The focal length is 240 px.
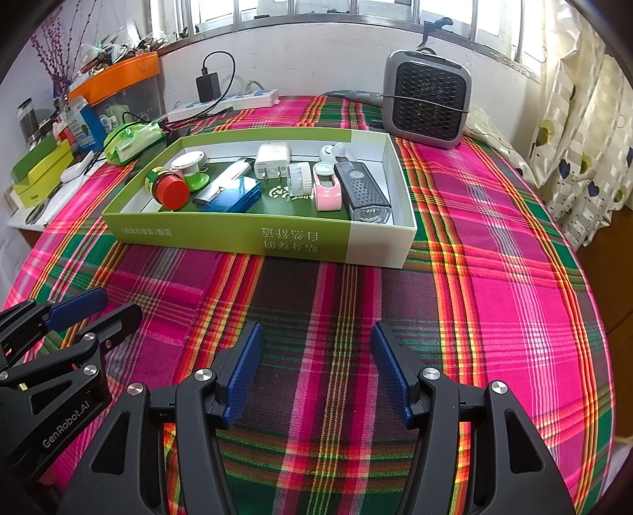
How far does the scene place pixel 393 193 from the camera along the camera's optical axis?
0.608 ft

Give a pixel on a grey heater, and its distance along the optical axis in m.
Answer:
(427, 101), 0.230 m

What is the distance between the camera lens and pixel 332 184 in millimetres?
174

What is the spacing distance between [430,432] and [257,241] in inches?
5.17

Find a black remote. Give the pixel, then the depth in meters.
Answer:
[362,194], 0.160 meters

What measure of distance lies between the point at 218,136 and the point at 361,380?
0.27 metres

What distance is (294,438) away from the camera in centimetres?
9.1

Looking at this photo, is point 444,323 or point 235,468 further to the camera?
point 444,323

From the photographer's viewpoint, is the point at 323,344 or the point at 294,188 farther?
the point at 294,188

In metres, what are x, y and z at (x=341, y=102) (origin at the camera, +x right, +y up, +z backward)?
(0.055, 0.333, -0.417)

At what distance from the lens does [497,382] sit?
0.06 meters

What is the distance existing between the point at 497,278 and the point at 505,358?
0.206 feet

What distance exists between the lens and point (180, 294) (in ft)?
0.46

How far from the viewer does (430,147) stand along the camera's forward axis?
27.9cm

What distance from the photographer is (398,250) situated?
5.37 inches

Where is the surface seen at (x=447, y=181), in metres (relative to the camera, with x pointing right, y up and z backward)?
(0.142, 0.090, -0.221)

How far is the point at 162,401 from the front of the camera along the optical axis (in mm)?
61

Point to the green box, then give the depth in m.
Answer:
(253, 234), 0.140 m

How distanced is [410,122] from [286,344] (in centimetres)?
29.6

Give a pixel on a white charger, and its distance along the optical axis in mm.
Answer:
(273, 158), 203 mm

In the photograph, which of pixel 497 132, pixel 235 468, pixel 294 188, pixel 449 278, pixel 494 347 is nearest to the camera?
pixel 235 468

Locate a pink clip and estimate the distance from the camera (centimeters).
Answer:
[326, 190], 16.7 centimeters
